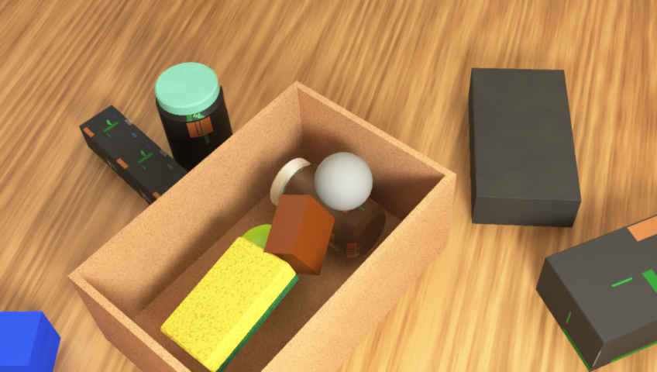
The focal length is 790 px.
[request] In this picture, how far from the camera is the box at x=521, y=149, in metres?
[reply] 0.839 metres
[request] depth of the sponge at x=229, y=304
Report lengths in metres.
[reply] 0.686 metres
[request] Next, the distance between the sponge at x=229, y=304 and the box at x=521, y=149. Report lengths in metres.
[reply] 0.358 metres
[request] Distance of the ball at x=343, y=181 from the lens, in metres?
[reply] 0.740 metres
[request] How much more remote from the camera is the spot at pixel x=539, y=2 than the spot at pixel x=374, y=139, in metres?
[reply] 0.275 metres
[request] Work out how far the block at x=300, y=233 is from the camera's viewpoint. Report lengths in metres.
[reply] 0.702 metres
